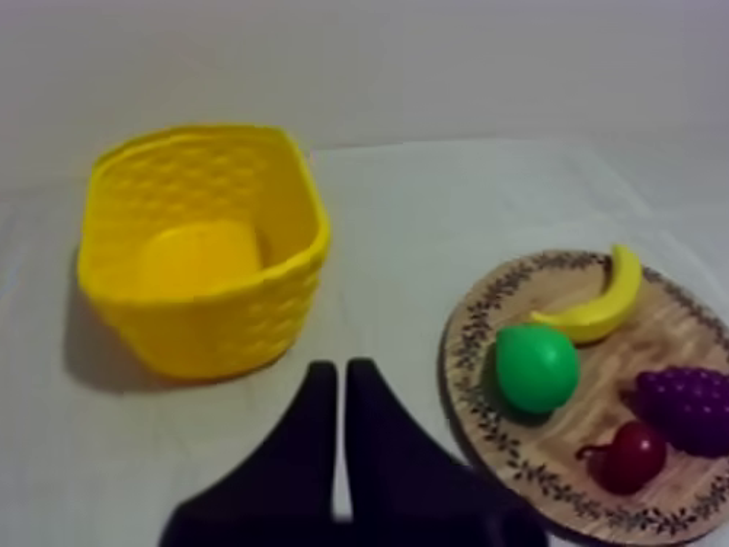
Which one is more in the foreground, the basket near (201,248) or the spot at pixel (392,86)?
The closer one is the basket near (201,248).
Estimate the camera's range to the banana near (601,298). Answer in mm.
Looks like 496 millimeters.
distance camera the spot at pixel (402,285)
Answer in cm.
Close to 54.1 centimeters.
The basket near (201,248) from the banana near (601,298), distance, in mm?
Roughly 391 millimeters.
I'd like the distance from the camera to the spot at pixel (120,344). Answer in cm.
I'd say 46.3 centimeters.
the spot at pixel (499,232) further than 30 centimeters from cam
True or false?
True
